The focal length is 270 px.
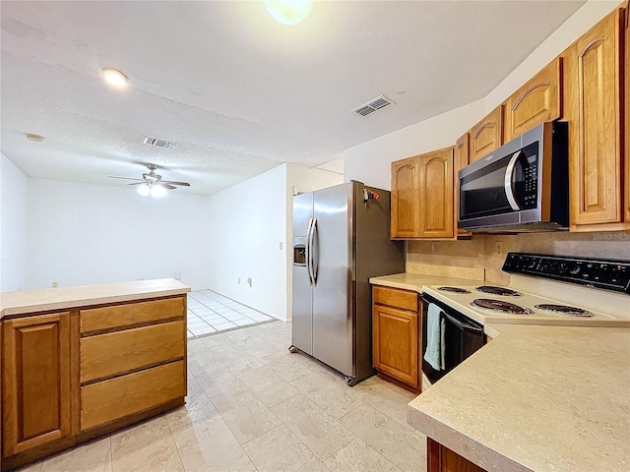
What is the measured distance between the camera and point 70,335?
160 cm

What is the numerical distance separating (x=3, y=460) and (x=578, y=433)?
2491 mm

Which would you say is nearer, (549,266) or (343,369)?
(549,266)

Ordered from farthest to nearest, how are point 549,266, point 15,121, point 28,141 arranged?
1. point 28,141
2. point 15,121
3. point 549,266

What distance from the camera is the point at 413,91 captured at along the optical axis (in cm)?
215

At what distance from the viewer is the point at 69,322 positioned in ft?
5.22

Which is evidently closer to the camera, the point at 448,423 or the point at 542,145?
the point at 448,423

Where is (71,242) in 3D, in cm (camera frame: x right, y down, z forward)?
(-466, 12, 517)

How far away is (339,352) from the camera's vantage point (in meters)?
2.46

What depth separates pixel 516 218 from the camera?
1.38 metres

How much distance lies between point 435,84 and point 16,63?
9.40 ft

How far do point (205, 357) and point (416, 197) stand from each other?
2717 millimetres

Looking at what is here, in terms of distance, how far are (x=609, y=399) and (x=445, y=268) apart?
197 cm

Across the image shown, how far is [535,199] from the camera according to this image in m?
1.26

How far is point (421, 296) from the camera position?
2.07m

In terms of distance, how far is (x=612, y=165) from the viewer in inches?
40.9

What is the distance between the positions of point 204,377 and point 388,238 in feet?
7.12

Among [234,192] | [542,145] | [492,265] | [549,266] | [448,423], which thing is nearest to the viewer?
[448,423]

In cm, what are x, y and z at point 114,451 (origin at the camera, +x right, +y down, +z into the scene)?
(-119, 129, 161)

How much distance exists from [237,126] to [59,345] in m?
2.24

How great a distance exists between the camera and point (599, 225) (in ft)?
3.60

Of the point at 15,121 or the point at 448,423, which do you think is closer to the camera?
the point at 448,423

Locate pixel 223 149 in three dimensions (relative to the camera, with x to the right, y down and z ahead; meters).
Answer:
(-1.17, -1.11, 3.47)
